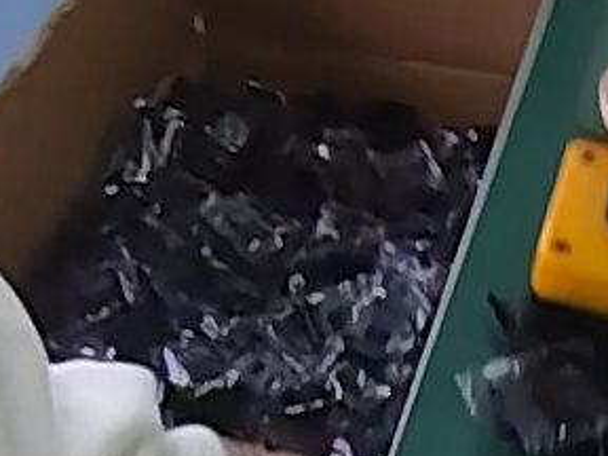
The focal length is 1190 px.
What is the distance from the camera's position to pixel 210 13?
934 mm

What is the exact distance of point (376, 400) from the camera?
0.632 meters

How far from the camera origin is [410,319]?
2.172 feet

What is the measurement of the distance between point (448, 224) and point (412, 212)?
3.2 centimetres

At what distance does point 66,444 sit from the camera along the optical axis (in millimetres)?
311

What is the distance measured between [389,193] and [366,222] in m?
0.063

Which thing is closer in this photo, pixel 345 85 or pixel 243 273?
pixel 243 273

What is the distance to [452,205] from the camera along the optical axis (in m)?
0.757

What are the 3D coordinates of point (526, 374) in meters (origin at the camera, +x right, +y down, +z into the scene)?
(0.084, 0.055, 0.441)

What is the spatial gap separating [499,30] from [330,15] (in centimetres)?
13.4

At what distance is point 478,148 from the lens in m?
0.851

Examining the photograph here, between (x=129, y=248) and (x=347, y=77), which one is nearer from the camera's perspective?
(x=129, y=248)

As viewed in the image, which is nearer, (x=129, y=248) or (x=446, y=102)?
(x=129, y=248)

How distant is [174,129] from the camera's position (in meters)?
0.796

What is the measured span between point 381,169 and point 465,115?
4.13 inches

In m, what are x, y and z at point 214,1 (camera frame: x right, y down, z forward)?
(-0.068, -0.174, 0.927)

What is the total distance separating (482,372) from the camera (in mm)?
450

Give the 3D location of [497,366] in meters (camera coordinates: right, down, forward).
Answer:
(0.073, 0.053, 0.447)

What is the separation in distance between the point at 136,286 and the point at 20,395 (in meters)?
0.376

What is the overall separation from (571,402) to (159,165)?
41.9 cm

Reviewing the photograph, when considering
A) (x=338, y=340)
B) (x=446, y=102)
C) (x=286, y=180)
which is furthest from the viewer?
(x=446, y=102)

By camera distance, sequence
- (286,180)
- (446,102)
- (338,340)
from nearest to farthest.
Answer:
(338,340) → (286,180) → (446,102)

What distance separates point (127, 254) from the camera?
0.703 m
